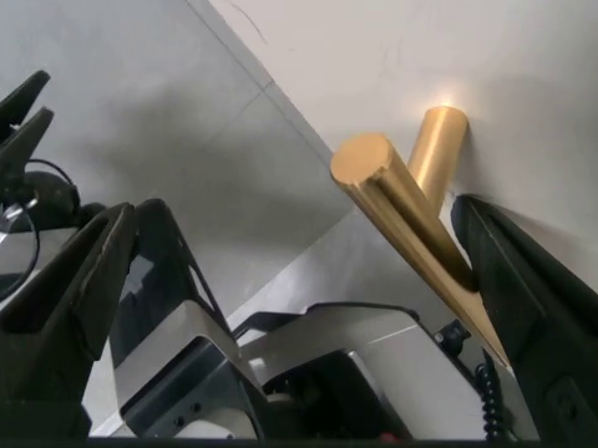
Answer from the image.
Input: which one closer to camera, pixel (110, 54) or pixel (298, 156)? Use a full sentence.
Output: Between pixel (298, 156) and pixel (110, 54), the nearer to the camera turns out to be pixel (110, 54).
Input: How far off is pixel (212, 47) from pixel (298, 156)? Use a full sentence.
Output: The segment joining pixel (298, 156) and pixel (212, 47) has a length of 254 mm.
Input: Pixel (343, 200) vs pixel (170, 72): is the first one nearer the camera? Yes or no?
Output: no
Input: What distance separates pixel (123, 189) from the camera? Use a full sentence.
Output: In this image, the depth of pixel (123, 189) is roughly 669 mm.
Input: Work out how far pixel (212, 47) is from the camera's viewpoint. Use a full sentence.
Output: Along the camera's viewing axis, pixel (212, 47) is 566 mm out.
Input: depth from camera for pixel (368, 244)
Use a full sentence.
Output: Measured from the camera, pixel (368, 244) is 931 mm away.
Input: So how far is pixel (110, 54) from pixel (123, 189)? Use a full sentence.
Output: Measured in 3D, the distance from pixel (110, 54) to pixel (123, 189) is 229 mm.
